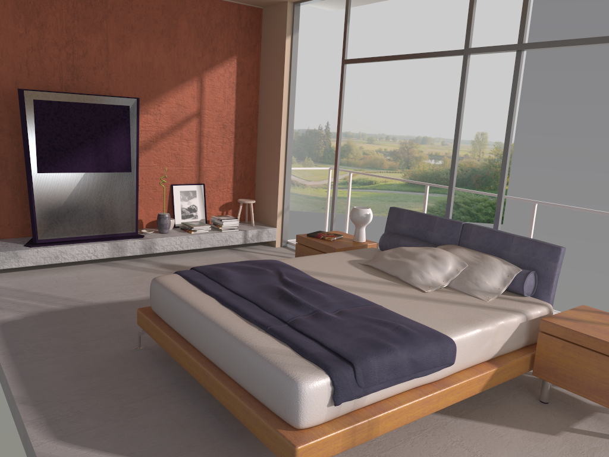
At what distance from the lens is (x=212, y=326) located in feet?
9.76

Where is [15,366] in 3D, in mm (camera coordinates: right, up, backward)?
(-1916, -914, -3500)

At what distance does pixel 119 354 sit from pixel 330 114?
2062cm

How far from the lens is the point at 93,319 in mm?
4347

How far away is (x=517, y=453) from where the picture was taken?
2.87 metres

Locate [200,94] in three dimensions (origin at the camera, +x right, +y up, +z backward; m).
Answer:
(-1.33, 1.71, -6.73)

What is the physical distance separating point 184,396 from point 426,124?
71.0 feet

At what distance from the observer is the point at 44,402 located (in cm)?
309

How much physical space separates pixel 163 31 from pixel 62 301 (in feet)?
11.3

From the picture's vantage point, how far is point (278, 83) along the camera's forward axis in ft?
22.5

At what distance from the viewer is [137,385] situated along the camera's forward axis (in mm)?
3348

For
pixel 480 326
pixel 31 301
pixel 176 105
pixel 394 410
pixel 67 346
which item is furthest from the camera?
pixel 176 105

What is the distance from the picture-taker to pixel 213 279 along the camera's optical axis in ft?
12.0

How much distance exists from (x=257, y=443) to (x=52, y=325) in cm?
224

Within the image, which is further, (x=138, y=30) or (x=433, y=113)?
(x=433, y=113)

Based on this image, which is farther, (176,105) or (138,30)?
(176,105)

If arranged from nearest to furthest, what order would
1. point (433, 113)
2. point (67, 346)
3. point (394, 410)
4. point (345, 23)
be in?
point (394, 410), point (67, 346), point (345, 23), point (433, 113)

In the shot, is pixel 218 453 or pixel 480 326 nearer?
pixel 218 453

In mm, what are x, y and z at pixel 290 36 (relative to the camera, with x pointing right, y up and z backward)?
(-177, 2434, -6694)

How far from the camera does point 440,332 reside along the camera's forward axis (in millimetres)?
3022

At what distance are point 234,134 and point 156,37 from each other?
1.55 metres

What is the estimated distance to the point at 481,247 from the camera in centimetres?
420

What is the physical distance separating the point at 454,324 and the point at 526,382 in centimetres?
101
